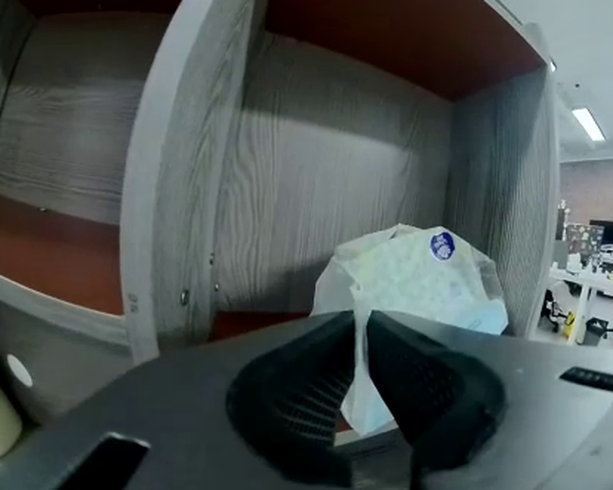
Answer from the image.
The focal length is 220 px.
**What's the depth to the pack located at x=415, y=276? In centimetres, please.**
roughly 12.9 centimetres

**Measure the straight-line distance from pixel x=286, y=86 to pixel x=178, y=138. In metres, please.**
roughly 0.151 metres

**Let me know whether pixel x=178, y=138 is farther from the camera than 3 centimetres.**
yes

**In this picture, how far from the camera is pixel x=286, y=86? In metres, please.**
roughly 0.176 metres

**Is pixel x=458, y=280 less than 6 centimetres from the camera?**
no

